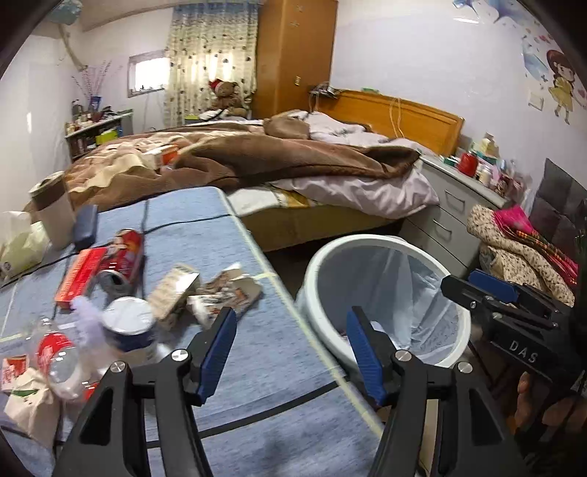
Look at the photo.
farther from viewpoint the blue-covered table at pixel x=257, y=367 vs the blue-white cup at pixel x=128, y=327: blue-covered table
range the unmade bed at pixel x=257, y=161 to the blue-covered table at pixel x=257, y=367 (centimetres): 63
line length the red can at pixel x=125, y=257 to the blue-white cup at pixel x=128, y=327 (centimetres): 13
camera distance the unmade bed at pixel x=257, y=161 minus the red can at pixel x=125, y=257 (centimetres): 45
3D distance between pixel x=322, y=126 and pixel x=298, y=446 (centimetres): 165
